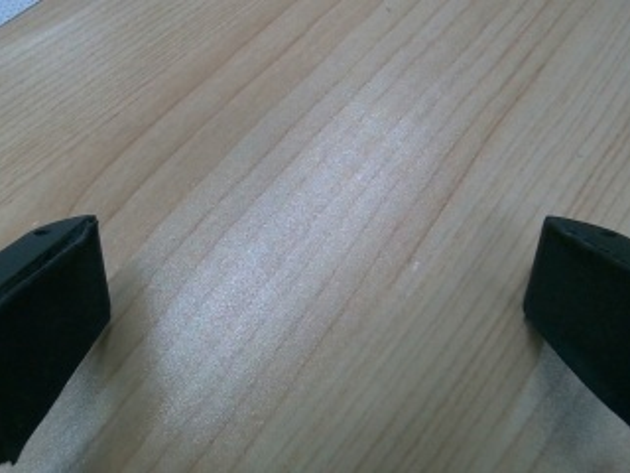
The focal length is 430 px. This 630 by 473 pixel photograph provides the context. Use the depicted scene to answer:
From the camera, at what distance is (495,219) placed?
11.0cm

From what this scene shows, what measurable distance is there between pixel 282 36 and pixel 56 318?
0.104 m

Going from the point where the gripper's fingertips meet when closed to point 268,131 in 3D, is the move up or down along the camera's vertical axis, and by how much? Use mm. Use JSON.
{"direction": "up", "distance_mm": 31}

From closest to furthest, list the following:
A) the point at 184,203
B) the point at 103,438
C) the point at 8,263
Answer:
the point at 8,263, the point at 103,438, the point at 184,203

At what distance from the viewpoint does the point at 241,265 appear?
0.102 metres

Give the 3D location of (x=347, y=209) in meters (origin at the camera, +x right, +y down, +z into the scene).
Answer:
(0.008, -0.007, 0.109)

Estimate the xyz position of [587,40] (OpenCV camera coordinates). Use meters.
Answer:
(0.084, -0.060, 0.136)

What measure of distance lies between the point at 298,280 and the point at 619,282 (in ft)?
0.199

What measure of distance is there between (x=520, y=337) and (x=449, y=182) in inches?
1.63

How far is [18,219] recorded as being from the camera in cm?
10.4

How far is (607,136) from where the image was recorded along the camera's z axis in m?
0.122

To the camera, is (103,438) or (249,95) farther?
(249,95)

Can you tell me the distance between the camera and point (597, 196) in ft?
0.375

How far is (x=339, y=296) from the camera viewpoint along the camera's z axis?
0.330 ft

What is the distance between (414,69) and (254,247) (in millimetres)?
72

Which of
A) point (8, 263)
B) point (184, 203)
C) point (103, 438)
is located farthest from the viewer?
point (184, 203)

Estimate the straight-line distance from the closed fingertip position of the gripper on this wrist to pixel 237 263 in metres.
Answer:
0.024

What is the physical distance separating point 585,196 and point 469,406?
0.208ft

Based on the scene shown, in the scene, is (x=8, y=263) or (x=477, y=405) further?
(x=477, y=405)

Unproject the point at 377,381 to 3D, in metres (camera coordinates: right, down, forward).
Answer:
(0.013, 0.031, 0.094)

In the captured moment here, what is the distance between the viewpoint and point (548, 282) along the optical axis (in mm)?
84

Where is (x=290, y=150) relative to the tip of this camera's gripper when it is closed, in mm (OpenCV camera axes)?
(-10, -25, 3)

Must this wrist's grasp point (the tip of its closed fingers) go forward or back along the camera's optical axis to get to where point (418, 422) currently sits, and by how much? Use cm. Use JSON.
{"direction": "back", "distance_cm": 2.1}

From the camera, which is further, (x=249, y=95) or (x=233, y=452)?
(x=249, y=95)

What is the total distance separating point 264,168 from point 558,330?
0.075m

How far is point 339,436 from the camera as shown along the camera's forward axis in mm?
89

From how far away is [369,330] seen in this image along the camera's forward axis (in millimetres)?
98
